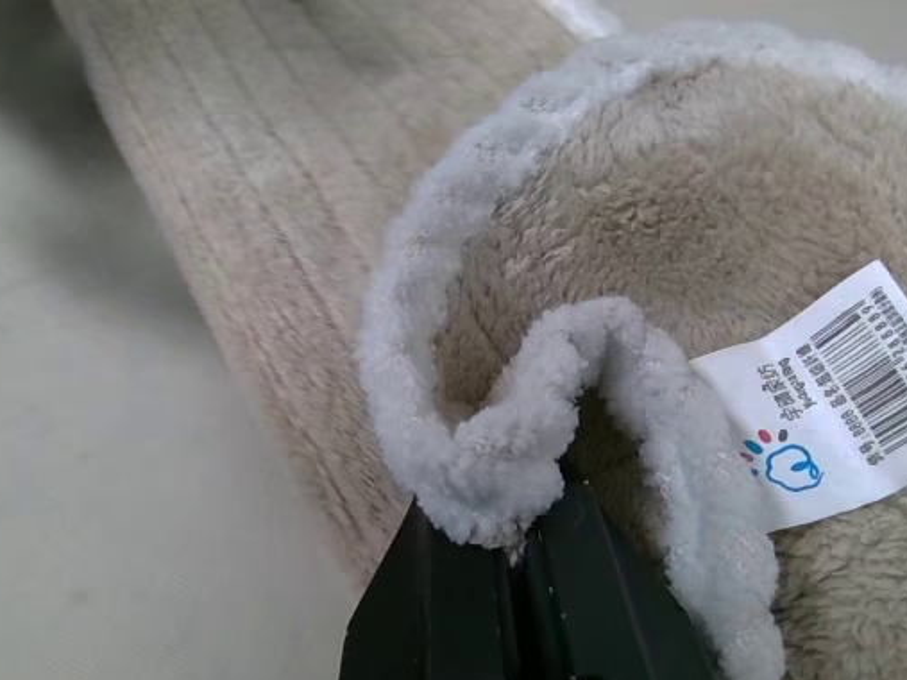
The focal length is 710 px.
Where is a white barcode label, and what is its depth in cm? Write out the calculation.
Location: (852, 385)
Edge pixels: (799, 314), (891, 493)
Apparent span = √((891 − 799)² + (493 − 314)²) = 201 px
True span ≈ 2.7 cm
Depth = focal length × true span / apparent span = 710 × 2.7 / 201 = 9.5 cm
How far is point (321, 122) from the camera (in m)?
0.151
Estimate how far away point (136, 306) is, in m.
0.150
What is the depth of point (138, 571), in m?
0.126
